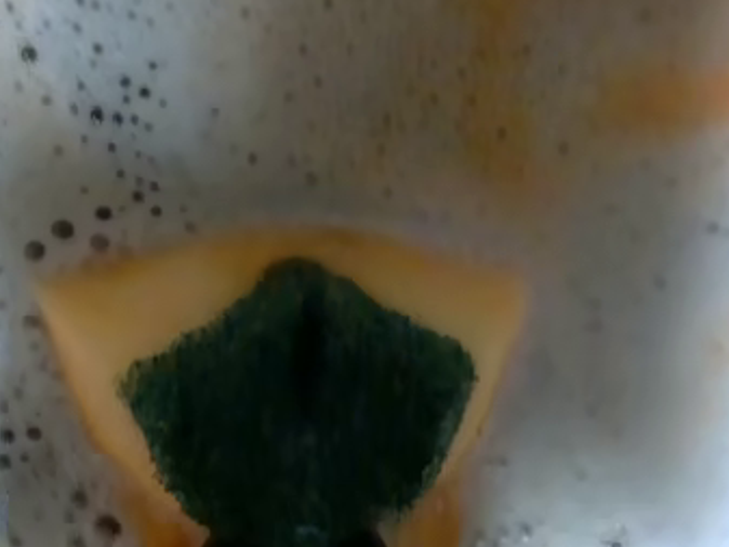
- Tell me the distance from the camera to point (585, 420). (Unit: centimeters)
- About 9.2 cm.
- What's the camera's distance to point (433, 202) (centimeters)?
- About 8.4 cm.
- How far does point (464, 124) lie from the point of view of this shot (centimeters)?
- About 8.3 cm.
- From the camera, how far is point (589, 89) (centimeters)?
- About 8.5 cm.
